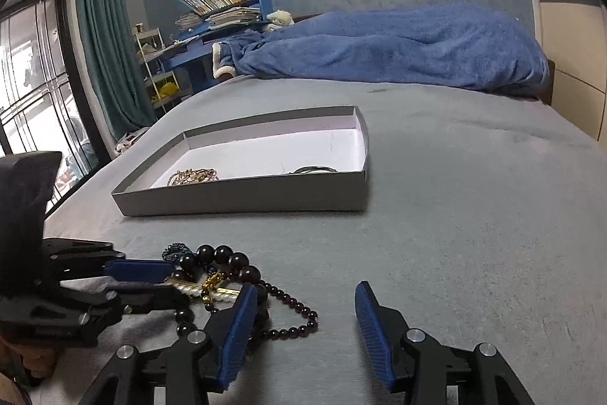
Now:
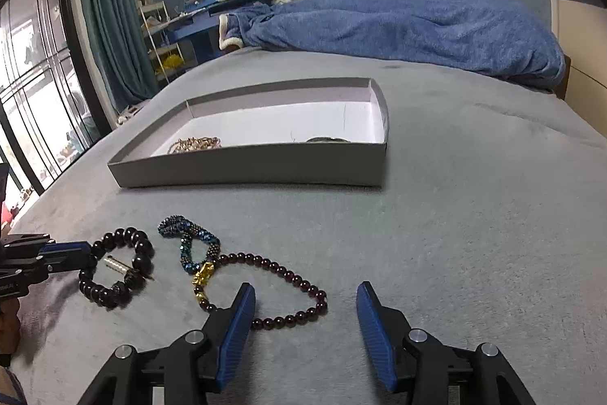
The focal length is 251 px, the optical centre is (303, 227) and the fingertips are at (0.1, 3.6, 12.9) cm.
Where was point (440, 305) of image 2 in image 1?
[417, 314]
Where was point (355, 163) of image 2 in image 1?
[338, 190]
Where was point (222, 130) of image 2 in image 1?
[218, 162]
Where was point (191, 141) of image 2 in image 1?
[189, 172]
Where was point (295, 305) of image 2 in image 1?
[287, 321]
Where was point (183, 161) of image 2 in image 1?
[182, 192]
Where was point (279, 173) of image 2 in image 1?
[270, 202]
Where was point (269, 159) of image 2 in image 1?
[261, 190]
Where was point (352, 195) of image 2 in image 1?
[336, 220]
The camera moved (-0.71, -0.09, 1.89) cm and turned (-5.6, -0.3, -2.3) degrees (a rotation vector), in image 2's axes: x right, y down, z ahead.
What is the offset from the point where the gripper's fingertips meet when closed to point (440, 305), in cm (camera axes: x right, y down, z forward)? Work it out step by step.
Same point in image 1: (417, 314)
Lens distortion: too large to triangulate
Depth by eye ≈ 11.2 cm
Right of the camera ≈ 7.2 cm
Down from the camera ≈ 4.1 cm
From the fingertips = (right, down, depth) - fingertips = (7.2, 4.1, 11.2) - (0.1, 3.6, 12.9) = (7.1, 0.5, -1.7) cm
Would closing now pinch that exact spot? no
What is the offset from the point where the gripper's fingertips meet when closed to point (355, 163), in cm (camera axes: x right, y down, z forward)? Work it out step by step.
Same point in image 1: (338, 190)
Lens distortion: too large to triangulate
Depth by eye ≈ 16.9 cm
Right of the camera ≈ 3.6 cm
Down from the camera ≈ -4.5 cm
From the fingertips = (right, down, depth) - fingertips = (3.6, -4.5, 16.9) - (0.1, 3.6, 12.9) = (3.5, -8.1, 4.0) cm
Would closing now pinch that exact spot? no
